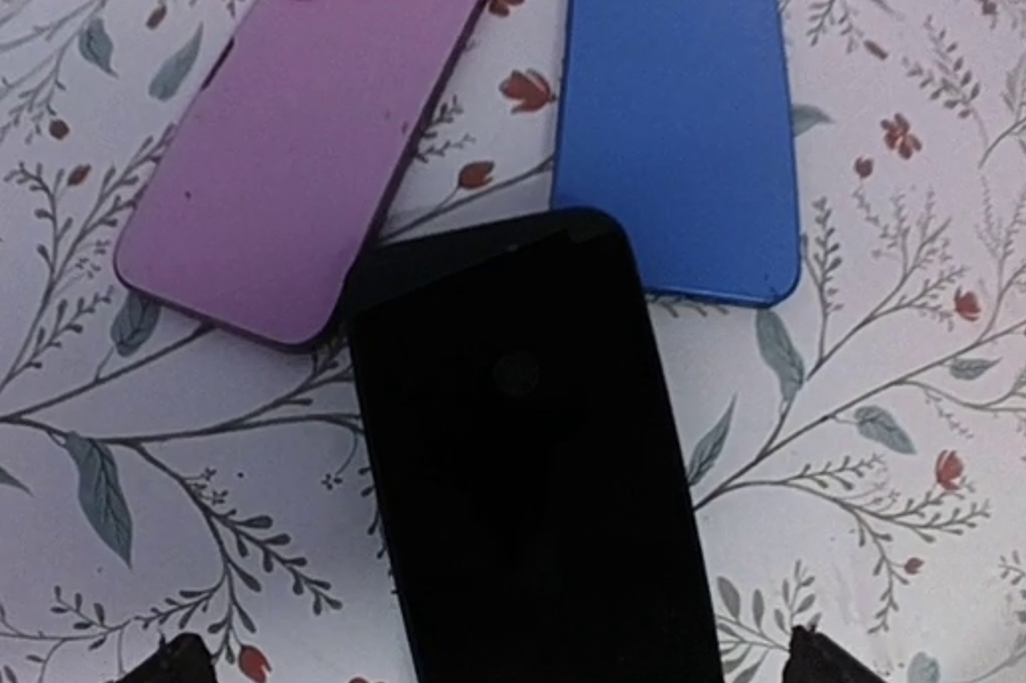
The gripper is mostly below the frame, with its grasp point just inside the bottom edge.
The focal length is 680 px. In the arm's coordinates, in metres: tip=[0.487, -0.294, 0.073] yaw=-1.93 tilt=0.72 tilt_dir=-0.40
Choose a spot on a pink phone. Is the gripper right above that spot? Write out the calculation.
Pink phone: at (275, 178)
Spot straight below the gripper: (492, 628)
Gap right in the picture: about -0.059 m
Gap up in the picture: about 0.115 m
Picture right, in the arm's axes = (cos(yaw), sin(yaw)) = (cos(-1.93), sin(-1.93)) = (-0.352, -0.936)
Picture up, in the arm's axes = (-sin(yaw), cos(yaw)) = (0.936, -0.352)
Move = gap right * picture right + gap up * picture up = -0.059 * (-0.352, -0.936) + 0.115 * (0.936, -0.352) = (0.128, 0.015) m
Goal = tip + move = (0.487, -0.294) + (0.128, 0.015) = (0.615, -0.279) m
Distance to move = sqrt(0.128^2 + 0.015^2) = 0.129 m
Lined up (within 0.02 m)? 0.129 >= 0.02, so no
